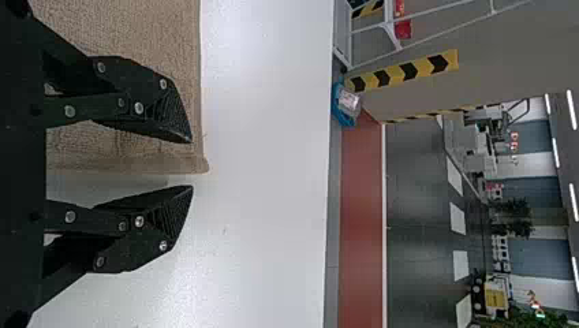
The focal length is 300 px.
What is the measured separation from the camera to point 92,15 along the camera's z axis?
0.173 metres

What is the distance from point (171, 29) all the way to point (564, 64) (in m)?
2.439

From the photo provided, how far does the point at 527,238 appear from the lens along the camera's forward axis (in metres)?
11.103

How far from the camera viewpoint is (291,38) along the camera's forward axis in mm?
347

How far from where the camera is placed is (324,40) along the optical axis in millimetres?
411

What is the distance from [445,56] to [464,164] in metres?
6.353

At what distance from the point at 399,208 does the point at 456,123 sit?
4260 millimetres

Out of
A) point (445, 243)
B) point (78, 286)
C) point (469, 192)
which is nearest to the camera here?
point (78, 286)

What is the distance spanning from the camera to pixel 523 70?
1896 mm

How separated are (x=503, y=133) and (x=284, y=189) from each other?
11160 mm

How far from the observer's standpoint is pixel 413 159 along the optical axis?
12.861 feet

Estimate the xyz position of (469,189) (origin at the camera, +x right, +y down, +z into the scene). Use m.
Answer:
(5.055, 0.766, 8.507)

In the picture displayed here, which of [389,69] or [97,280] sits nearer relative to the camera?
[97,280]

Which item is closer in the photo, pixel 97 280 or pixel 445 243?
pixel 97 280

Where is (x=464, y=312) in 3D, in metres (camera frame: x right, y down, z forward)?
(3.439, 3.007, 5.907)

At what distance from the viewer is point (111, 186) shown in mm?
180

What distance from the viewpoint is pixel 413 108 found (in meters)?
2.518

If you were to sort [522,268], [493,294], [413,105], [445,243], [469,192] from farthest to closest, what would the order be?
1. [522,268]
2. [469,192]
3. [493,294]
4. [445,243]
5. [413,105]

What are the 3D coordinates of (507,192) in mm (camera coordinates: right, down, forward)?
(8278, 1136, 11405)

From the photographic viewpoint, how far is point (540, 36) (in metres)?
1.615

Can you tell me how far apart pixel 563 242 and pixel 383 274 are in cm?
1203.8

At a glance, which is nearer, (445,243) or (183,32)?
(183,32)

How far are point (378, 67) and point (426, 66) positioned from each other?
13.02 inches
